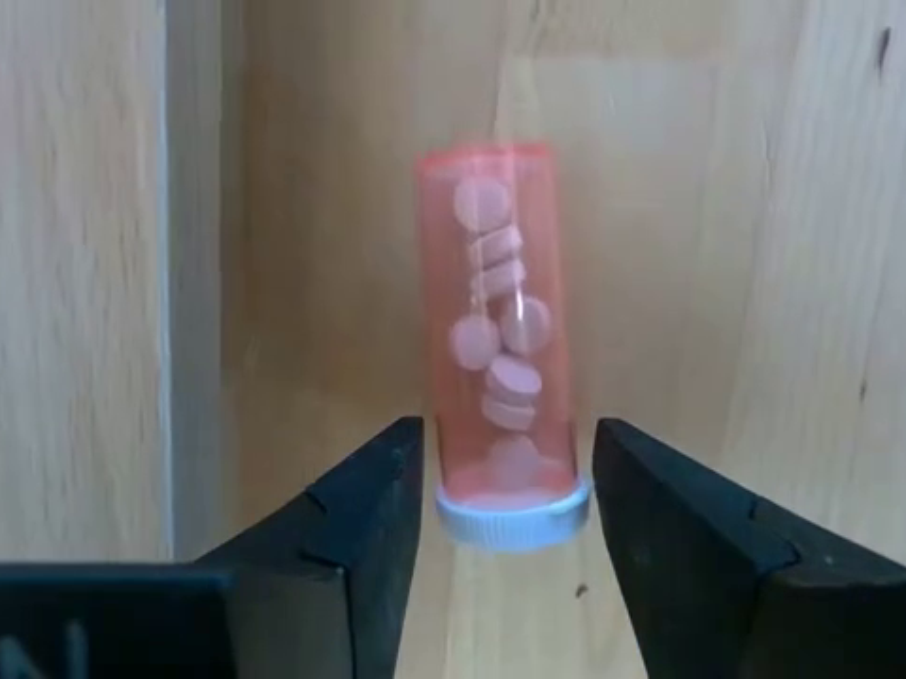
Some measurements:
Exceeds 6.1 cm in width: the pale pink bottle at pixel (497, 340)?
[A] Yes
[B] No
[B] No
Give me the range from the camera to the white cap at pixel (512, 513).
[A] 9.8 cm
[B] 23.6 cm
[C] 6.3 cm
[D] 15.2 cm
[A] 9.8 cm
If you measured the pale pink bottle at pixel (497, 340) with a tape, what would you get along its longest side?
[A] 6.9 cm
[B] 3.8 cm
[A] 6.9 cm
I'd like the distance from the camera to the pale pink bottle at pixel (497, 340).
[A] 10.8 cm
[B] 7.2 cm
[A] 10.8 cm
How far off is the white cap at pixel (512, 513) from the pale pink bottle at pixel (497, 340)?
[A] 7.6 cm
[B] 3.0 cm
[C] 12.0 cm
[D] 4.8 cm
[B] 3.0 cm
